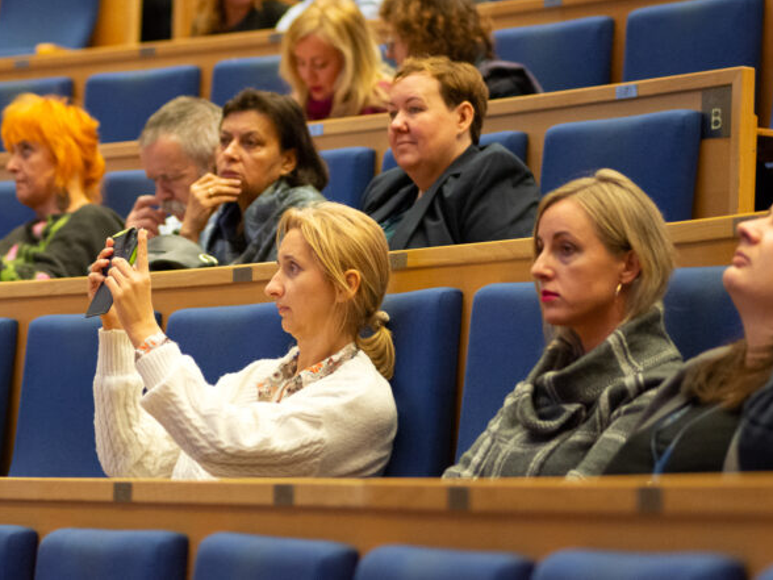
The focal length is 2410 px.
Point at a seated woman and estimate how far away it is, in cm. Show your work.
Pixel: (589, 336)
Edges: (543, 475), (630, 182)
Size in the image = √((630 - 543)² + (475 - 182)²) = 306 px
Actual size ≈ 44.9 cm
Depth = focal length · actual size / size in the image = 2410 · 44.9 / 306 = 353.6 cm
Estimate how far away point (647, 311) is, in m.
3.527
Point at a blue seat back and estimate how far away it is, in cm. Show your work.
Pixel: (423, 378)
Edges: (420, 476), (427, 290)
Size in the image = √((427 - 420)² + (476 - 290)²) = 186 px
Actual size ≈ 29.5 cm
Depth = focal length · actual size / size in the image = 2410 · 29.5 / 186 = 382.2 cm
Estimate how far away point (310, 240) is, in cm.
385.9
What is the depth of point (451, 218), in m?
4.262
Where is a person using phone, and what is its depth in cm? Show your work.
Pixel: (263, 395)
Edges: (93, 426), (385, 321)
Size in the image = √((385 - 93)² + (426 - 321)²) = 310 px
Actual size ≈ 49.4 cm
Depth = focal length · actual size / size in the image = 2410 · 49.4 / 310 = 384.0 cm
